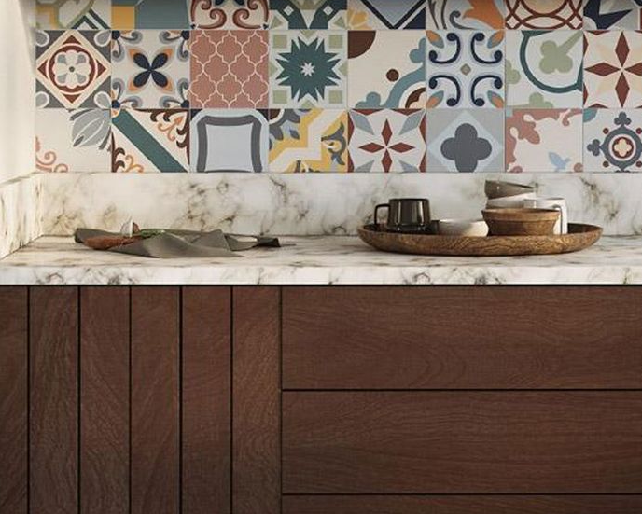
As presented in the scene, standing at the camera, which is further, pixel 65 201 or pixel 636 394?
pixel 65 201

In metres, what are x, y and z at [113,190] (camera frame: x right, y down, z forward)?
(-0.46, -0.15, 3.56)

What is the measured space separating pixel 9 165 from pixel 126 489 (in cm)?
76

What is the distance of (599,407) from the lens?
113 inches

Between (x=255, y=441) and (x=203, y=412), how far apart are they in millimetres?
108

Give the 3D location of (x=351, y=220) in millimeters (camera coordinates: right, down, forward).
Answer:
(68, -81, 3550)

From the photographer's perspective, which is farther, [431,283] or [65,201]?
[65,201]

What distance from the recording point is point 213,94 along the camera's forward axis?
356 cm

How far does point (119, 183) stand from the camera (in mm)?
3559

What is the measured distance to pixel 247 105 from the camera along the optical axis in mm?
3561

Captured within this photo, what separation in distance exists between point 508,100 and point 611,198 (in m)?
0.32

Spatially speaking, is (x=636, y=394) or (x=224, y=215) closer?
(x=636, y=394)

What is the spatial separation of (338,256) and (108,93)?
0.78 m

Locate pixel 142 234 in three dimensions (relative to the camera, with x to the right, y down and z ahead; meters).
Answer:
(-0.36, -0.05, 3.25)

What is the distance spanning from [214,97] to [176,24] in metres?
0.18

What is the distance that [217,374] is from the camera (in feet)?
9.50

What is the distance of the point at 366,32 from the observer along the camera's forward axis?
355 cm

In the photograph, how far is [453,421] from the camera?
2883mm

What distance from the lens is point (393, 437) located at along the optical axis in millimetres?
2886

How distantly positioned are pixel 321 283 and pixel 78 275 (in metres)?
0.44

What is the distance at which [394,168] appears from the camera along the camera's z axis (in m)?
3.56
